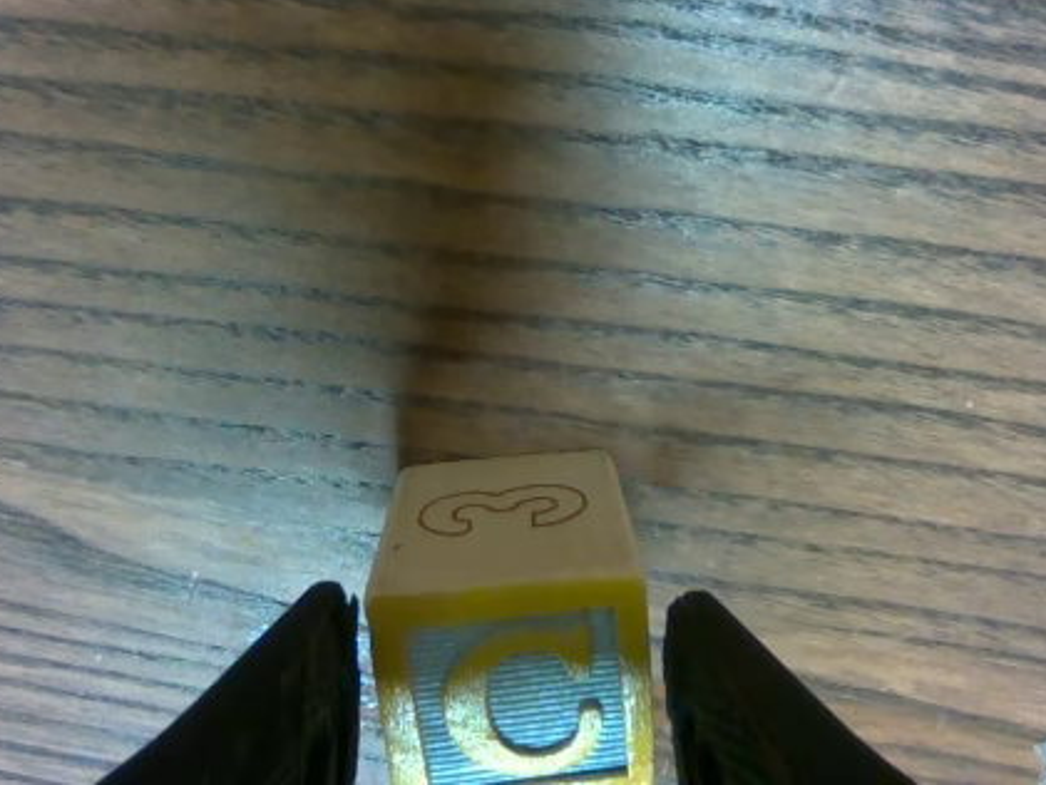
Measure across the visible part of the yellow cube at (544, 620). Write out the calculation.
Physical size: about 2.8 cm
Endpoints: (372, 629), (647, 616)
Size in pixels = sqrt((647 - 372)^2 + (629 - 616)^2) = 275 px
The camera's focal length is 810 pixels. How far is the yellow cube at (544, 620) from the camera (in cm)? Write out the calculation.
Depth = focal length * physical size / size in pixels = 810 * 2.8 / 275 = 8.2 cm
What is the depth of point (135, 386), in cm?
10.7
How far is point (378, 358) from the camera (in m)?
0.107
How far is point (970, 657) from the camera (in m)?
0.123
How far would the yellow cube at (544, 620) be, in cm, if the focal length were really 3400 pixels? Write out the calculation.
Depth = focal length * physical size / size in pixels = 3400 * 2.8 / 275 = 34.6 cm
